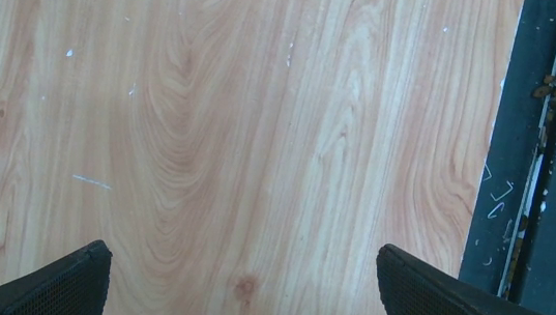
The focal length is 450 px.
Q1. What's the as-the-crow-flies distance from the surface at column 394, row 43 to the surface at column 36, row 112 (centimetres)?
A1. Roughly 20.0 cm.

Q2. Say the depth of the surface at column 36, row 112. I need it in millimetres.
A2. Around 239 mm.

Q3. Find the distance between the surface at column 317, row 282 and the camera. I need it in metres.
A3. Somewhere near 0.247 m.

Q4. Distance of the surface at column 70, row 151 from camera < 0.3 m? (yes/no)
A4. yes

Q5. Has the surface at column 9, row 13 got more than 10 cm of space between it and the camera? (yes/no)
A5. yes

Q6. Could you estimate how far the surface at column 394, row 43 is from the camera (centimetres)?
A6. Estimated at 25.3 cm.

